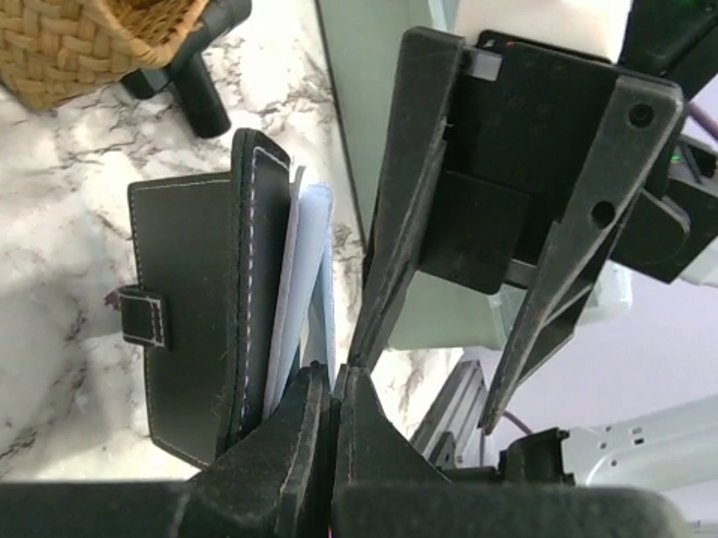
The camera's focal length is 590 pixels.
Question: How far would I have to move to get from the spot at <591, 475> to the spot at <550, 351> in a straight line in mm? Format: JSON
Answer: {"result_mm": 316}

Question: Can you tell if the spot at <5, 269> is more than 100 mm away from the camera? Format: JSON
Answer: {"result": true}

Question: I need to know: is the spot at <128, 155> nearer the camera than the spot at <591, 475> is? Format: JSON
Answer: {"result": true}

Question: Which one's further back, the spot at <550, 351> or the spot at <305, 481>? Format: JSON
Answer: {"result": "spot at <550, 351>"}

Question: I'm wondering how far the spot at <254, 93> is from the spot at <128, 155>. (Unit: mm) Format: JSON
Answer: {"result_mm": 150}

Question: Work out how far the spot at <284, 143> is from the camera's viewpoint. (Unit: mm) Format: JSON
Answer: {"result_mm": 438}

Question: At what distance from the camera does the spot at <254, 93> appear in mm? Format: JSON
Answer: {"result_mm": 413}

